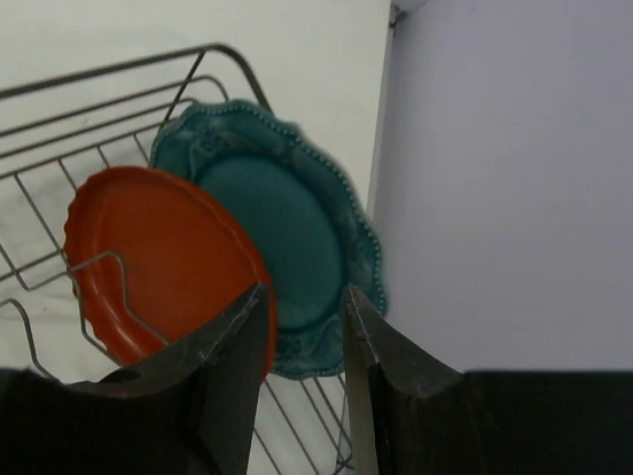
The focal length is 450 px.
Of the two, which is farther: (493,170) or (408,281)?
(408,281)

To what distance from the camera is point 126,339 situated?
0.34 metres

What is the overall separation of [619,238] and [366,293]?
0.19 m

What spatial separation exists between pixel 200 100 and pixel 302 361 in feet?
0.83

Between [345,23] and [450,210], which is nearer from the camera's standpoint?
[450,210]

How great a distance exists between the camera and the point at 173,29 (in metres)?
0.41

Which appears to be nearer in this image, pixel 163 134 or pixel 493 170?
pixel 163 134

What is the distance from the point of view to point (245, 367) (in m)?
0.10

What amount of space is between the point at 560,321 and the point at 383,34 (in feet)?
1.30

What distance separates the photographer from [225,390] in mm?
81

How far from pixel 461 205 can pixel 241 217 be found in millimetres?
238

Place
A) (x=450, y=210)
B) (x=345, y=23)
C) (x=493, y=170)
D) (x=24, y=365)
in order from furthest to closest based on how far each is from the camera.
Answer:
1. (x=345, y=23)
2. (x=450, y=210)
3. (x=493, y=170)
4. (x=24, y=365)

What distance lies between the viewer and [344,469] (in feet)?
1.45

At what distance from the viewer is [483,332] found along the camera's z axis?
15.30 inches

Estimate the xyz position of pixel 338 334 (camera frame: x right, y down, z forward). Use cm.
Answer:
(1.5, 6.5, 30.4)

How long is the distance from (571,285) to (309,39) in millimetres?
360

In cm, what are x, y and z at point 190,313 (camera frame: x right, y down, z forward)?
(-8.5, 5.2, 30.5)

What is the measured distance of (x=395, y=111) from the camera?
0.57 meters

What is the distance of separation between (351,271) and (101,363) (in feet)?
0.70

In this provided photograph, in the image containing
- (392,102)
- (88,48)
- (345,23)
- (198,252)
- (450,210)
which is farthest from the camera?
(392,102)

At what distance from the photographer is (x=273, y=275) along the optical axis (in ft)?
1.03

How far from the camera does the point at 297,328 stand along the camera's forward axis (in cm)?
33.2

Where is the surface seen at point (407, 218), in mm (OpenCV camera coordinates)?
(103, -21, 508)
